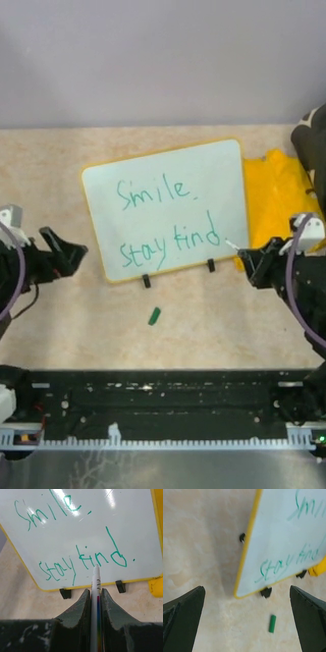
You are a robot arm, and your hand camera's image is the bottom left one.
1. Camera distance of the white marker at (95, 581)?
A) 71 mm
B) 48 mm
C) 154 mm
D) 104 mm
C
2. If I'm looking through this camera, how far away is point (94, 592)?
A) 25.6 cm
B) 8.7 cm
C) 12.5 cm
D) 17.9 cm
C
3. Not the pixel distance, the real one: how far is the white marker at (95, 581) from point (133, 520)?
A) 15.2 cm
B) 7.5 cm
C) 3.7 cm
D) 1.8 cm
A
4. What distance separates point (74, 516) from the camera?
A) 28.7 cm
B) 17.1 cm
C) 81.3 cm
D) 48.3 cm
A
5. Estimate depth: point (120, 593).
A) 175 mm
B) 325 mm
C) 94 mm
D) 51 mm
B
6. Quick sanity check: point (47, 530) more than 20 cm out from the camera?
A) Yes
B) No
A
